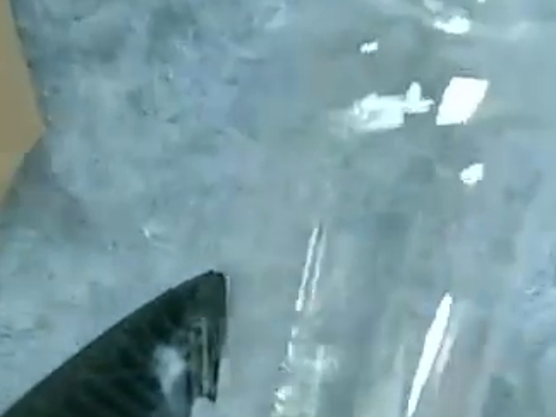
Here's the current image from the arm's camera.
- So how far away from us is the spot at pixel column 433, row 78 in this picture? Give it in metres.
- approx. 0.121 metres
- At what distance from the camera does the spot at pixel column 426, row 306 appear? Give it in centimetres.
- approx. 14.3 centimetres
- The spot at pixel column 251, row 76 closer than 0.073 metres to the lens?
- no
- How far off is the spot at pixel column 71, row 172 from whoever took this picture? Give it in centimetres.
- approx. 13.1 centimetres
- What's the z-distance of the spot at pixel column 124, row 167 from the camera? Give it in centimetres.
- approx. 13.0 centimetres
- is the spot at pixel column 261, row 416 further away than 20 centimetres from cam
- no
